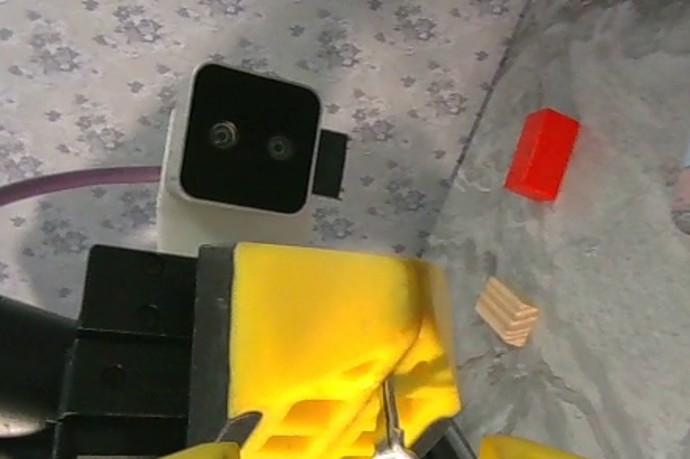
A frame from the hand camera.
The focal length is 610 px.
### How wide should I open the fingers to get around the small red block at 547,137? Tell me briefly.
The estimated width of the small red block at 547,137 is 3.8 centimeters.

